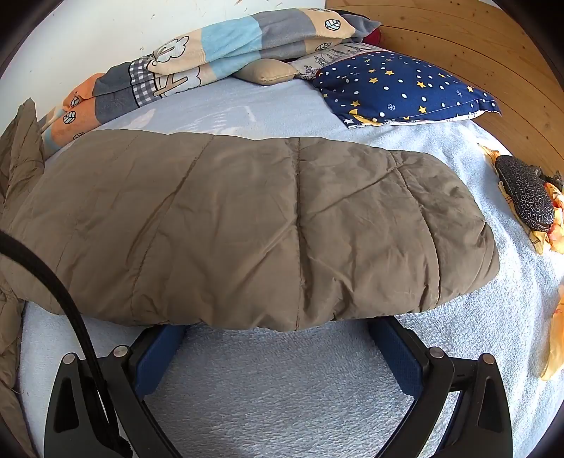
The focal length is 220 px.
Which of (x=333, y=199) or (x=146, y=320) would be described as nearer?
(x=146, y=320)

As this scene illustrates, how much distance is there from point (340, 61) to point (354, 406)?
19.66 inches

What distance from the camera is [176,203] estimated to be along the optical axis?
0.340ft

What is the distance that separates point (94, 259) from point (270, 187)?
102mm

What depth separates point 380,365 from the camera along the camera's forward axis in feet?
0.255

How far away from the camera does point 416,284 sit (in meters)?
0.077

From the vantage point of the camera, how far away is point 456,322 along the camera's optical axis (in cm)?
8.3

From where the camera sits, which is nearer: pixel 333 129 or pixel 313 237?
pixel 313 237

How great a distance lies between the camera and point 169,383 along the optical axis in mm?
73

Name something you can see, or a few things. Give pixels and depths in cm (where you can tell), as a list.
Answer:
- small beige cushion (268, 70): 36.2 cm
- navy star-print pillow (402, 88): 20.9 cm
- wooden headboard (476, 46)
- dark patterned case (525, 194)

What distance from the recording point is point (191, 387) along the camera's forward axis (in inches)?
2.86

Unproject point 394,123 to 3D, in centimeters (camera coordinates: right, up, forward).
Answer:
(15.5, 15.7, 22.8)

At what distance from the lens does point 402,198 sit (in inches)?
4.22

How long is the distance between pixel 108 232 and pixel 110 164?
2.65 inches

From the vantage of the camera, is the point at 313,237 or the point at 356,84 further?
the point at 356,84

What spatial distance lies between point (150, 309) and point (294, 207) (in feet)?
0.263

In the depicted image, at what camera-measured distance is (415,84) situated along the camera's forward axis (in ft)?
0.664

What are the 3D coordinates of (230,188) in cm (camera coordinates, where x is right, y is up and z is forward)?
(-2.5, 2.8, 10.9)
